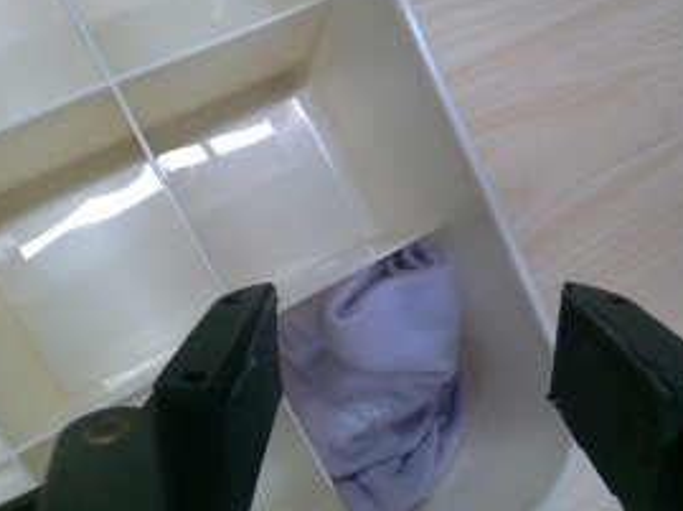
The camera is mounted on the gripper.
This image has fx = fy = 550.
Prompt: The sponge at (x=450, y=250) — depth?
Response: No sponge in view, so I can't say.

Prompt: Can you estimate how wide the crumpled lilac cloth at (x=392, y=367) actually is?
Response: roughly 4.7 cm

